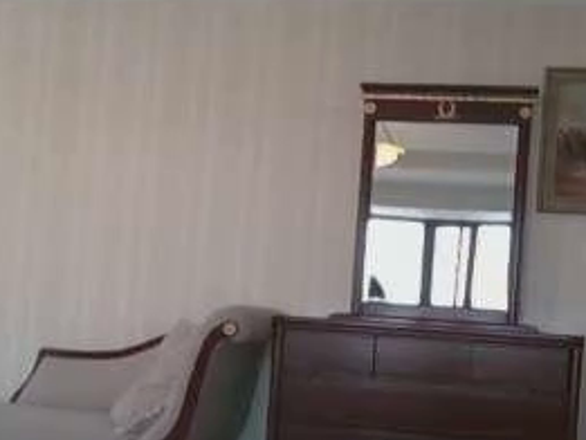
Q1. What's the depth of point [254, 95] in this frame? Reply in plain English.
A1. 3.98 m.

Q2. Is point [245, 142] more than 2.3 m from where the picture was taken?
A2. yes

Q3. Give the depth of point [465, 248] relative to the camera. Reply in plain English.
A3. Looks like 3.66 m.

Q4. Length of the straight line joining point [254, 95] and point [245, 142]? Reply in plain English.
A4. Roughly 0.21 m in a straight line.

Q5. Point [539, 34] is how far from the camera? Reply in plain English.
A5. 3.73 m.

